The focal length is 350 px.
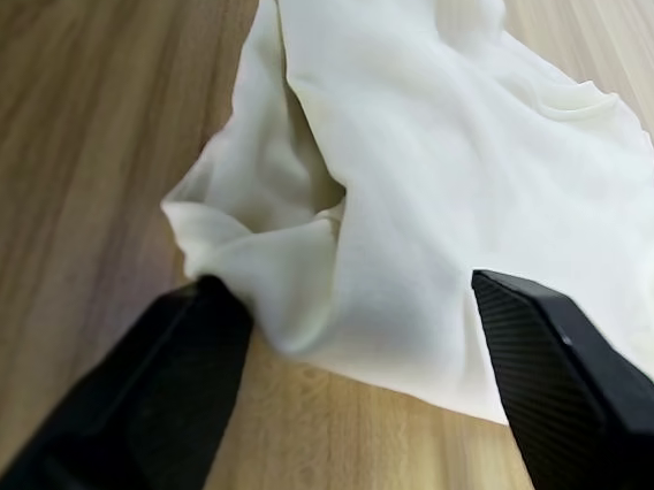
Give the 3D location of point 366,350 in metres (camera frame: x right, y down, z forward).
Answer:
(0.010, 0.027, 0.088)

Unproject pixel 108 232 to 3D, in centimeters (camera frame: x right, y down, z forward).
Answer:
(-5.6, -0.3, 9.1)

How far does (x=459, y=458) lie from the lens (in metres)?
0.116

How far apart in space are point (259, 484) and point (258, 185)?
7.8cm

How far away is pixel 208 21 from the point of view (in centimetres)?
13.0

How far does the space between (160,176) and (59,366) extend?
0.175 ft

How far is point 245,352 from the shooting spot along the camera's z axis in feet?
0.269

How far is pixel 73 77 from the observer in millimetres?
102

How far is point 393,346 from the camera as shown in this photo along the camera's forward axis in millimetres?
89

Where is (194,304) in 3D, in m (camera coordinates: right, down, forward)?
(-0.025, 0.011, 0.067)

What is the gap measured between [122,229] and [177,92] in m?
0.050

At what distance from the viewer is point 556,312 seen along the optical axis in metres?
0.066

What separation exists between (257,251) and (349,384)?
48 millimetres

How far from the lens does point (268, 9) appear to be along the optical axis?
129 millimetres

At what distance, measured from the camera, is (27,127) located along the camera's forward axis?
0.093 meters

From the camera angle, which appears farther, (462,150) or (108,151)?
(462,150)

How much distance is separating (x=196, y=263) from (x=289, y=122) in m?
0.055

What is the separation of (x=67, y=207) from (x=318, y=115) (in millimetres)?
73

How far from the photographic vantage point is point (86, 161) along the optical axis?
0.096 m

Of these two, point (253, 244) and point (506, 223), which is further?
point (506, 223)

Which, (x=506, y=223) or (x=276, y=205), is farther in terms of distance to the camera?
(x=506, y=223)
